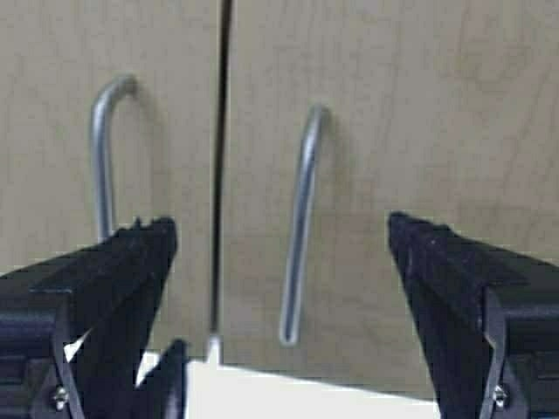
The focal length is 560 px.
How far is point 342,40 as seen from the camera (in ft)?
0.65

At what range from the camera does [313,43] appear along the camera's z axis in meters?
0.20

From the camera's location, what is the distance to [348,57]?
0.20 meters

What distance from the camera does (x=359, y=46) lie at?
0.20 meters

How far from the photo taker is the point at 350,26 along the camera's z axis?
194mm

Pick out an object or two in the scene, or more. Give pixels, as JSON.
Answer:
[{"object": "cabinet", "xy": [393, 114]}]
